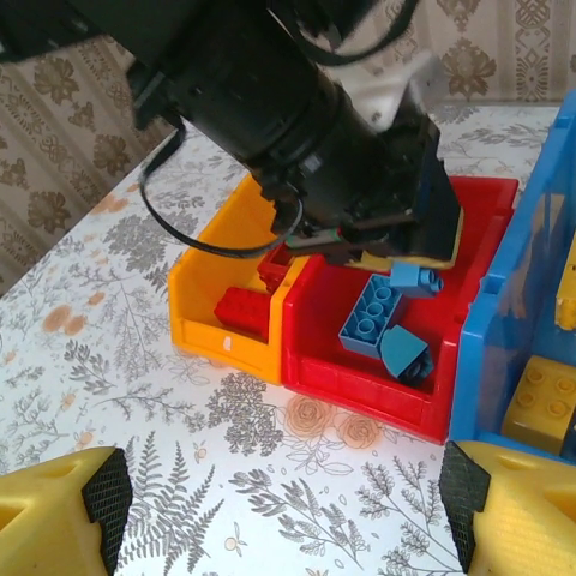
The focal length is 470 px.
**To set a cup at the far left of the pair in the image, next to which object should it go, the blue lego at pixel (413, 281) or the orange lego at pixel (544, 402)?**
The blue lego

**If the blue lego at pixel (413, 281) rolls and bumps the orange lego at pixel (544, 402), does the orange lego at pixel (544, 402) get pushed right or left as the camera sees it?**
Right

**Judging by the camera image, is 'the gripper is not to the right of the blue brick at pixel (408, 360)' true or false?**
True

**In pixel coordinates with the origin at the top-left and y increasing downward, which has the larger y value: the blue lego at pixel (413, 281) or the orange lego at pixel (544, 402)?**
The orange lego

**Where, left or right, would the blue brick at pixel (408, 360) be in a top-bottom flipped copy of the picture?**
Right

